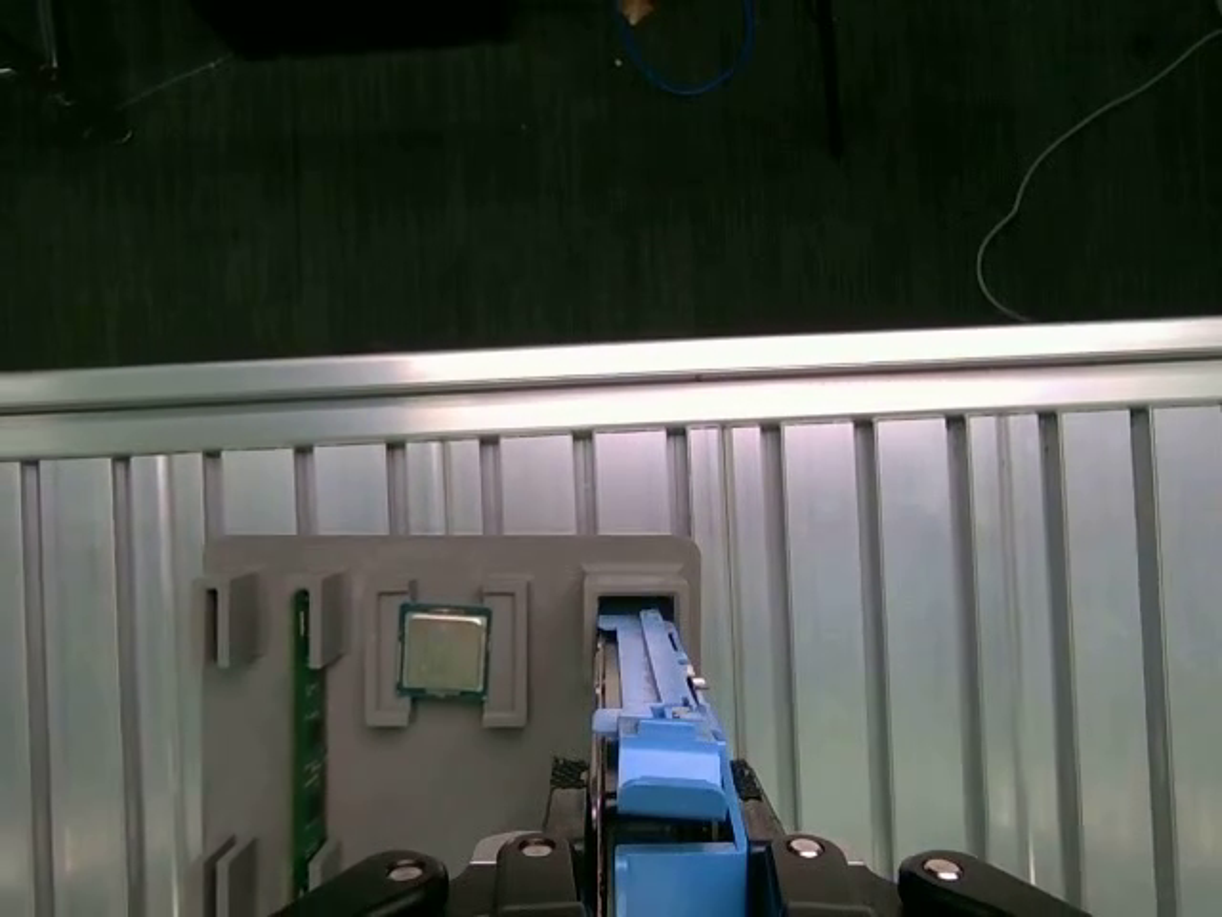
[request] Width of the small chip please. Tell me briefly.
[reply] Somewhere near 0.035 m.
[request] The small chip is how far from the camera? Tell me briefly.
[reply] Around 0.299 m.
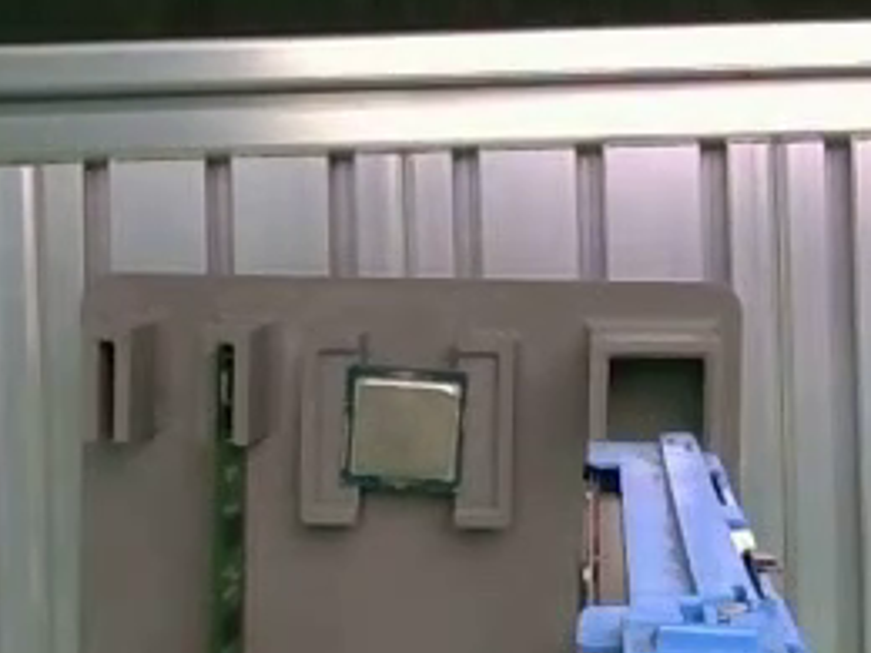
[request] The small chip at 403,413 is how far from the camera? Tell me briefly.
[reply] Around 0.404 m.
